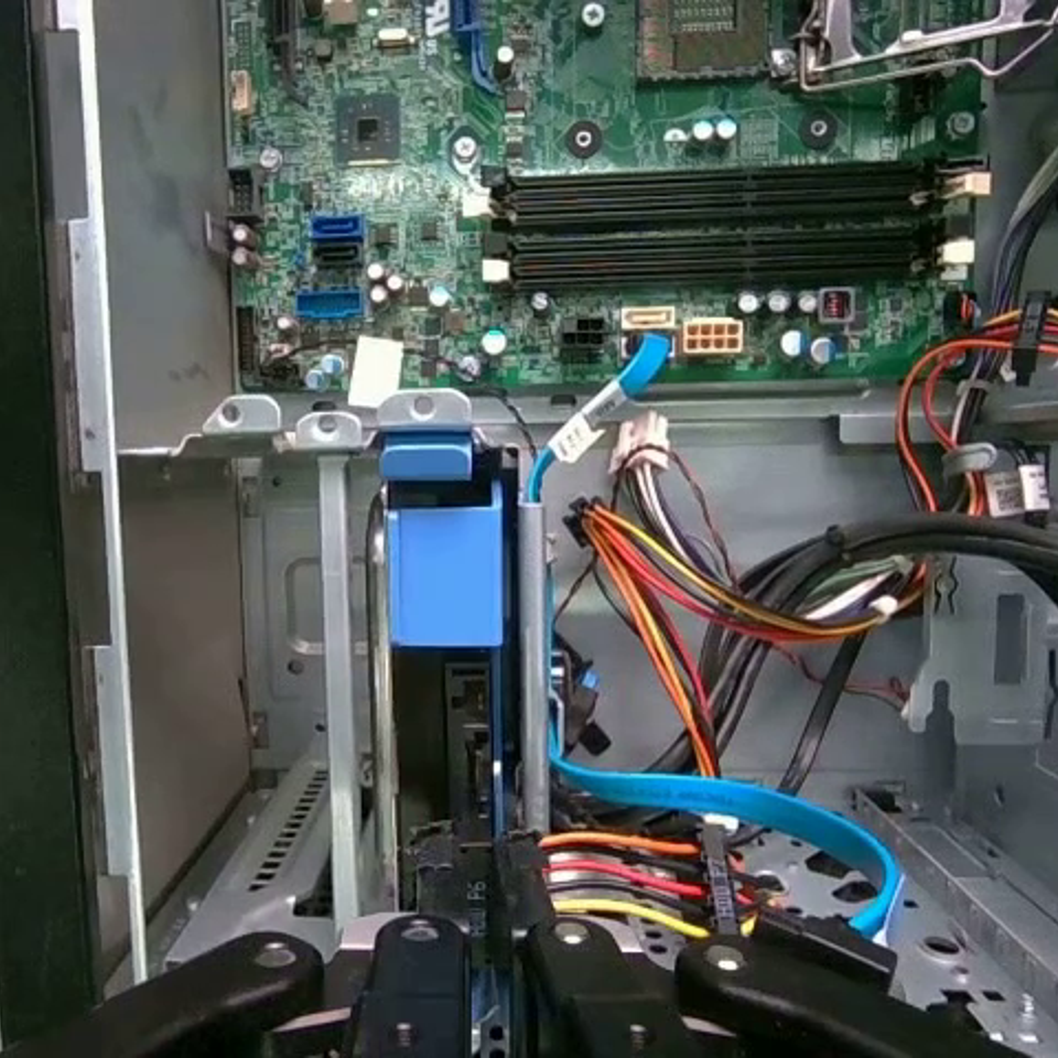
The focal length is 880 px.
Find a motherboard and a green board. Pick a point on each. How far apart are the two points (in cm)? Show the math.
Motherboard: pixel (510, 188), depth: about 28.8 cm
Green board: pixel (578, 76), depth: about 28.9 cm
Difference across the image: about 4.5 cm
Depth difference = 28.9 - 28.8 = 0.1 cm
Straight-line distance = sqrt(difference across the image^2 + depth difference^2) = sqrt(4.5^2 + 0.1^2) = 4.5 cm
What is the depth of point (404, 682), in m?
0.17
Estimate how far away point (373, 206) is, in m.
0.30
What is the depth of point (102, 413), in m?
0.16
